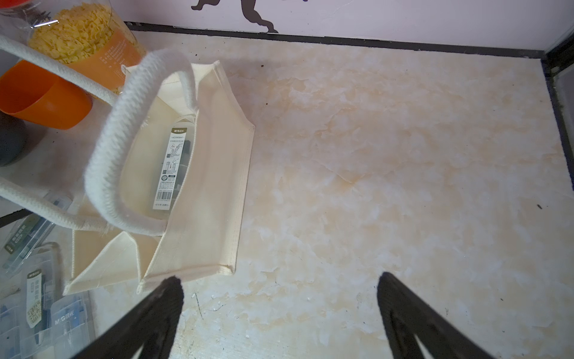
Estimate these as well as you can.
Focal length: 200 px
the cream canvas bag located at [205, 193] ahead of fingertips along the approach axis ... 0.138 metres.
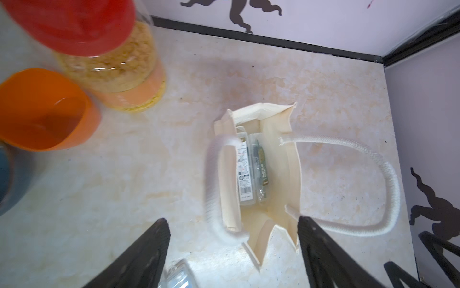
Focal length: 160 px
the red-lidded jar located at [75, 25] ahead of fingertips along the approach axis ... 0.117 metres.
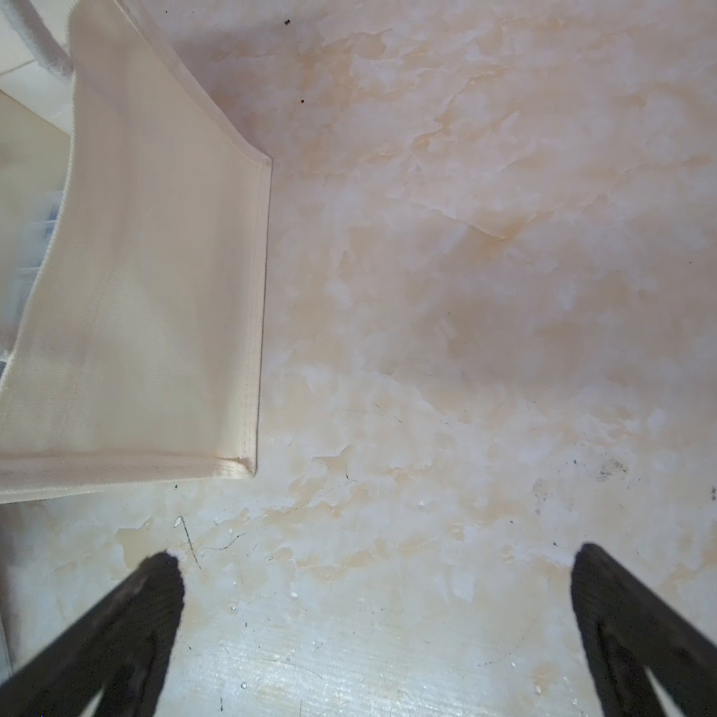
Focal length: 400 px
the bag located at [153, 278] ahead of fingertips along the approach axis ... 0.141 metres.
